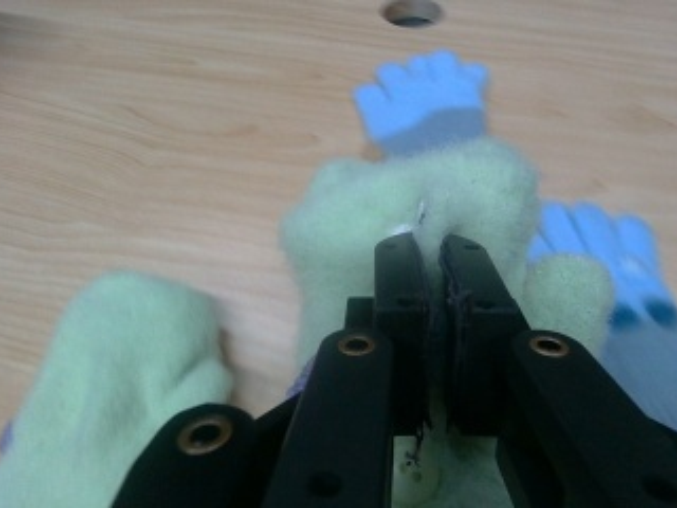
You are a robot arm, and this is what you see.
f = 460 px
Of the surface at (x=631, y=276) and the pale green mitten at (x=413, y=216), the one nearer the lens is the pale green mitten at (x=413, y=216).
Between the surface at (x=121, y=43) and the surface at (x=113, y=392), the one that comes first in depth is the surface at (x=113, y=392).
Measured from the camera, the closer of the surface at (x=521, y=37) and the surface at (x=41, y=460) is the surface at (x=41, y=460).
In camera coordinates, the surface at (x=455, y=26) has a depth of 35.0 cm.
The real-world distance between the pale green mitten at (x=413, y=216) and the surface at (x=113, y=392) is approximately 13.6 cm.
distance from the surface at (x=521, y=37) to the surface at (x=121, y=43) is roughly 30.7 cm
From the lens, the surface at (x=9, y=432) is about 18.0 cm away.
